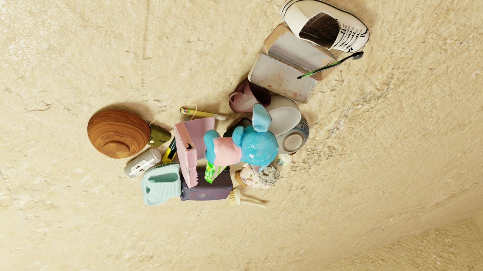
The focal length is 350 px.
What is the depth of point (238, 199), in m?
1.333
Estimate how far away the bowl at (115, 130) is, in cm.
83.1
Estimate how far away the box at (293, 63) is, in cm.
84.8
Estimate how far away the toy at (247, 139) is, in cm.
87.0
